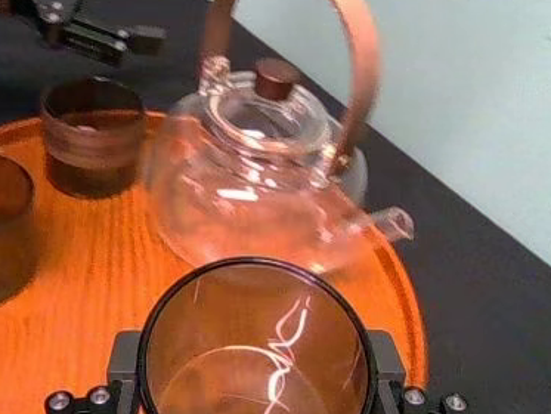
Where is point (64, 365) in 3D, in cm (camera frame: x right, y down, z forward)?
(-10.9, 8.2, 29.6)

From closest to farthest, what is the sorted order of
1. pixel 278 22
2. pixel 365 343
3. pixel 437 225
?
pixel 365 343
pixel 437 225
pixel 278 22

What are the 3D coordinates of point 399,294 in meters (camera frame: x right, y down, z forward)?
(0.079, 0.056, 0.382)

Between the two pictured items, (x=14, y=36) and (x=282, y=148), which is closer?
(x=282, y=148)

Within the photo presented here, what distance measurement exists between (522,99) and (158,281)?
0.302m

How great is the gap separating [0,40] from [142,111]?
0.257 meters

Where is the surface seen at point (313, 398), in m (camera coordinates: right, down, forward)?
(0.012, 0.064, 0.199)

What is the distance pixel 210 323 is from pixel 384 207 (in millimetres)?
293

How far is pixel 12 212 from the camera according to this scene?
0.334 meters

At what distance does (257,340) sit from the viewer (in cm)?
20.7

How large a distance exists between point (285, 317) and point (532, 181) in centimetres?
33.0

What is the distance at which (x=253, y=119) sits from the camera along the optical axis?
0.342 meters

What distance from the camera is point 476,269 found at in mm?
433

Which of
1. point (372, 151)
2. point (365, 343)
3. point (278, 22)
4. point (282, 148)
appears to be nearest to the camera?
point (365, 343)

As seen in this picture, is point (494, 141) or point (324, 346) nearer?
point (324, 346)

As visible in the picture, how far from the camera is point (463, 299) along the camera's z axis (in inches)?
15.98

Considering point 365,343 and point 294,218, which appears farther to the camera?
point 294,218

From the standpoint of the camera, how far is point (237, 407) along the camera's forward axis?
0.643 feet

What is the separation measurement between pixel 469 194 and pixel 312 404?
1.167ft

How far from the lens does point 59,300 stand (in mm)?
326

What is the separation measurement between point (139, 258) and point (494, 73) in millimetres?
306

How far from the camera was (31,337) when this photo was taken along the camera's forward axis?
30.4 centimetres

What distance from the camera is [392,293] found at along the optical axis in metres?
0.387
